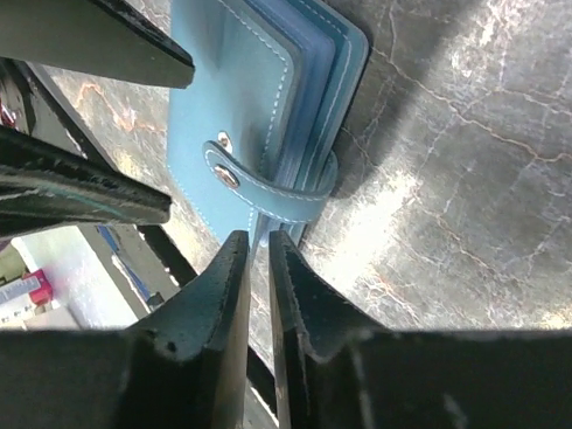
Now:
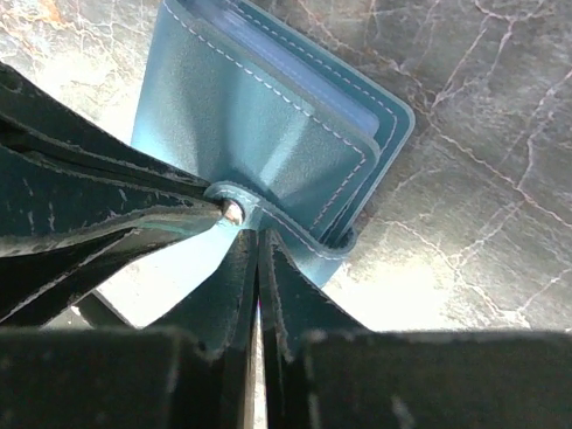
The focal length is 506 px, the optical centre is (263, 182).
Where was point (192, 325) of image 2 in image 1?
on the gripper
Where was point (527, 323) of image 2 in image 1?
[419, 199]
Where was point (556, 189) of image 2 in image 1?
[415, 57]
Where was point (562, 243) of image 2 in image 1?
[428, 111]
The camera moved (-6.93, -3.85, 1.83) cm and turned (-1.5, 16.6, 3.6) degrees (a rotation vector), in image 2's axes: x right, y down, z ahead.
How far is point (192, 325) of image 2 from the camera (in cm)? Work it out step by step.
In image 1: it moves with the camera, so can't triangulate
Estimated depth ~ 7.9 cm
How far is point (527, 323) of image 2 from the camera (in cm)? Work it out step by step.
In image 1: (419, 199)
Lens distortion: small
With the camera's turn undone = (419, 199) rotated by (1.5, -16.6, -3.6) degrees = (268, 180)
Parallax in x = 268 - 527 = -259 px
Pixels from centre = 268 - 263 = 5 px
Depth = (focal length * move right - pixels from centre * move ahead) / parallax = (506 * (-6.93) - 5 * 1.83) / (-259) = (-3506.58 - 9.15) / (-259) = -3515.73 / (-259) = 13.6 cm
